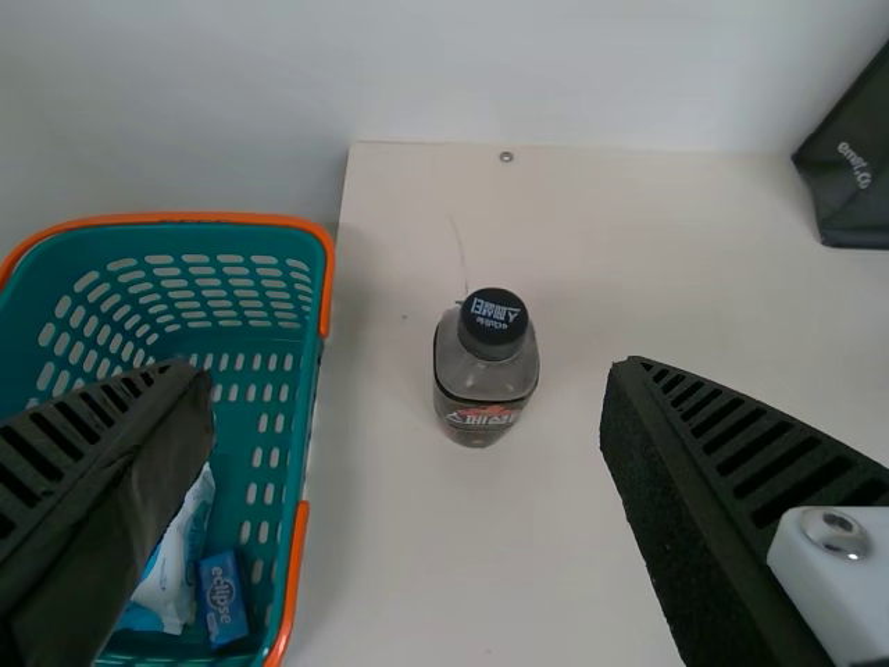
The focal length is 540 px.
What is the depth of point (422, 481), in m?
0.42
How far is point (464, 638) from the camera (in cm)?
37.5
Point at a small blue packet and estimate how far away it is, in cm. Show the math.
Position in the image: (224, 610)
Edges: (201, 604), (243, 594)
Apparent span = √((243 − 201)² + (604 − 594)²) = 43 px
Physical span ≈ 3.8 cm
Depth = focal length × physical span ÷ apparent span = 540 × 3.8 ÷ 43 = 47.7 cm
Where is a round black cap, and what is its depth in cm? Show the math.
Position in the image: (492, 327)
Edges: (480, 358), (503, 289)
Apparent span = √((503 − 480)² + (358 − 289)²) = 73 px
Physical span ≈ 4.1 cm
Depth = focal length × physical span ÷ apparent span = 540 × 4.1 ÷ 73 = 30.3 cm
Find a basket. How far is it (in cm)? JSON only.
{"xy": [109, 295], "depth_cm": 52.6}
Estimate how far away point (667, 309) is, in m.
0.50
